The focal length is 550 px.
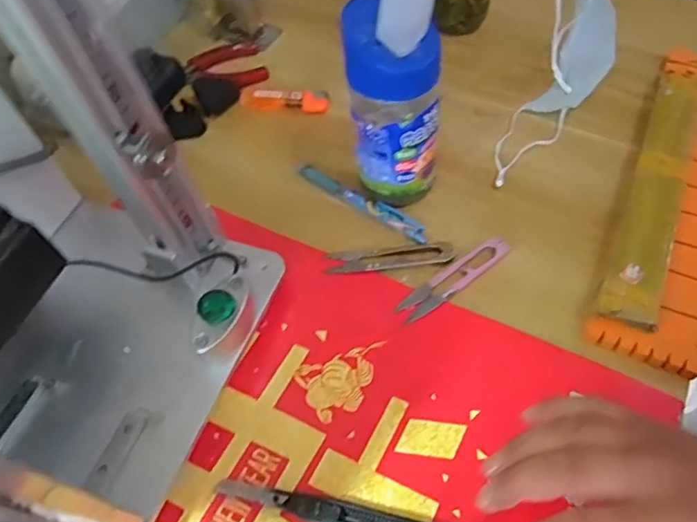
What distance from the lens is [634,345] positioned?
1.181ft

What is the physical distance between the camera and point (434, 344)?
15.22 inches

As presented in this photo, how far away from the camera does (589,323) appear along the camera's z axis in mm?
374

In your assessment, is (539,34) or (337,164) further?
(539,34)

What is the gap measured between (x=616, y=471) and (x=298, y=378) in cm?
21.5

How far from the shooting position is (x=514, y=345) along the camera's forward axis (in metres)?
0.38

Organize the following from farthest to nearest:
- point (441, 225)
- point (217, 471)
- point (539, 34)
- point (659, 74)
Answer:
point (539, 34)
point (659, 74)
point (441, 225)
point (217, 471)

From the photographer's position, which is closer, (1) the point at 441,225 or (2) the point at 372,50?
(2) the point at 372,50

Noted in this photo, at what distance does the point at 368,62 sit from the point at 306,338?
7.49 inches

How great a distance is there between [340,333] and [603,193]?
0.26m

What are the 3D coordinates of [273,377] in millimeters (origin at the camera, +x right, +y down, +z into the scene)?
(-50, 81, 386)

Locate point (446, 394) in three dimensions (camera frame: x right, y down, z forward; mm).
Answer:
(67, 91, 364)

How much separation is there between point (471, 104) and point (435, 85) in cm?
16.7

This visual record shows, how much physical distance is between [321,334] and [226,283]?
76 millimetres

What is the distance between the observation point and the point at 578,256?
0.42m

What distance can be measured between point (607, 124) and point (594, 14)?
0.324 feet

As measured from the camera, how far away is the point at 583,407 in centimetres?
28.1

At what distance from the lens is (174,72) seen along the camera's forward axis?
56.0 centimetres

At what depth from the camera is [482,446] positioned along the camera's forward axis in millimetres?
341

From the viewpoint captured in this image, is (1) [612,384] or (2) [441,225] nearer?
(1) [612,384]

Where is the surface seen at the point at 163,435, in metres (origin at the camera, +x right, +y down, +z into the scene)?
(-0.114, 0.111, 0.359)

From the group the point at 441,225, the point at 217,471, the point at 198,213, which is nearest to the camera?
the point at 217,471

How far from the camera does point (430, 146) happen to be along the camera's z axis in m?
0.41
